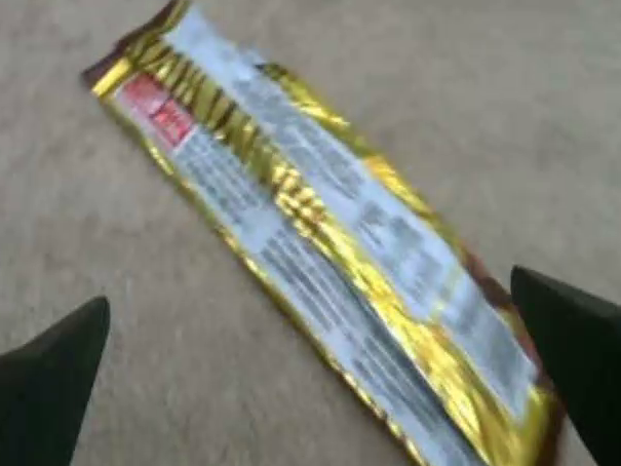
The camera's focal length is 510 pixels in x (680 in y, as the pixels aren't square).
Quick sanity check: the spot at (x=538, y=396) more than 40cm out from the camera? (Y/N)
N
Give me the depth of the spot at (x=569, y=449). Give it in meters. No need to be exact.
0.18m
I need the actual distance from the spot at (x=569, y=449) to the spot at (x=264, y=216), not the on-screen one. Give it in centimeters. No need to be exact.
12cm
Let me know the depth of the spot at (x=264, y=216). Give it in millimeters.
183mm
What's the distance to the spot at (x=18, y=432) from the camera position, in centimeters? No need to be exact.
8cm
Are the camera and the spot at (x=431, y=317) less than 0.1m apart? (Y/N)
N
